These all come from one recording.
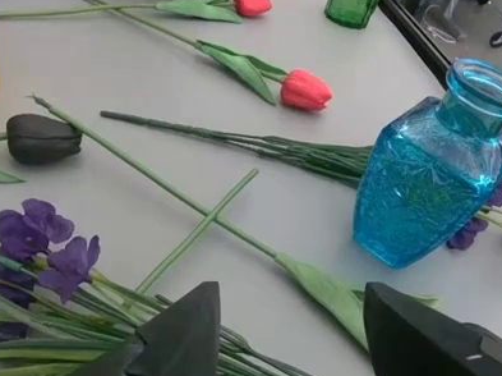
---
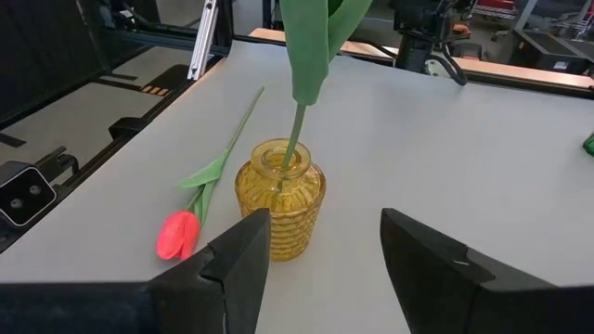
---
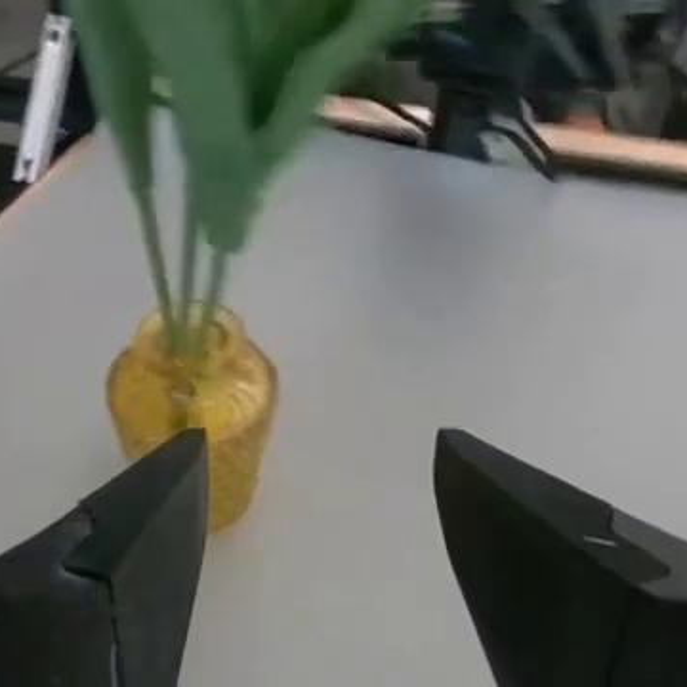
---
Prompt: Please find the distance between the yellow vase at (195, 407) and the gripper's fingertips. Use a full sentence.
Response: Measured at the fingertips, my distance to the yellow vase at (195, 407) is 137 millimeters.

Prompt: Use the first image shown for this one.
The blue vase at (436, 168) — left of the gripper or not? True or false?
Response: false

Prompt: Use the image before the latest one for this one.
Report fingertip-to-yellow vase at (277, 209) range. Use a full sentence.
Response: Measured at the fingertips, my distance to the yellow vase at (277, 209) is 111 millimeters.

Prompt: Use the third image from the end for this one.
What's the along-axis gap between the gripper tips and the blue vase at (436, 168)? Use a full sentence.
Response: Measured along the approach axis, the fingertips are short of the blue vase at (436, 168) by 115 millimeters.

